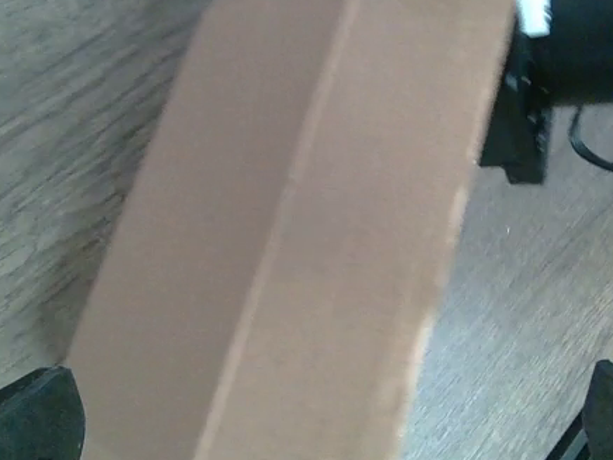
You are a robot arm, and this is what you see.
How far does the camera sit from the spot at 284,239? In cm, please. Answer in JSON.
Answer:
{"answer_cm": 15.6}
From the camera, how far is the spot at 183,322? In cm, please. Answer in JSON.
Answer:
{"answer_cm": 17.1}
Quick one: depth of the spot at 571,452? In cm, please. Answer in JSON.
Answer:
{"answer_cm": 34.9}
